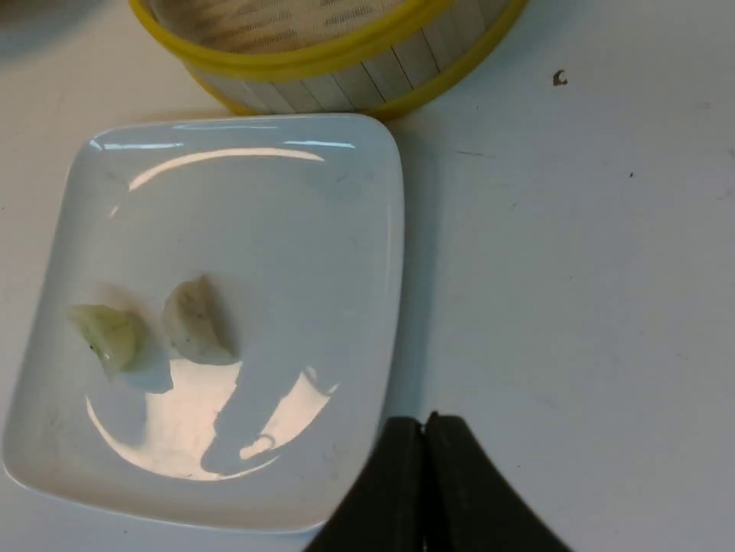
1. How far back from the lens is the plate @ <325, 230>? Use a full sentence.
The estimated depth of the plate @ <325, 230> from the camera is 40.6 cm.
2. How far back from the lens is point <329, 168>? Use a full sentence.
The estimated depth of point <329, 168> from the camera is 41.6 cm.
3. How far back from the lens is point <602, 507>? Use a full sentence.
The estimated depth of point <602, 507> from the camera is 31.5 cm.
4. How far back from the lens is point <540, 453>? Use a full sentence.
The estimated depth of point <540, 453> from the camera is 33.2 cm.
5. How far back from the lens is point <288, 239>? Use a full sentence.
The estimated depth of point <288, 239> from the camera is 41.4 cm.
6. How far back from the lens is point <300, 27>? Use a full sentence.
The estimated depth of point <300, 27> from the camera is 42.6 cm.
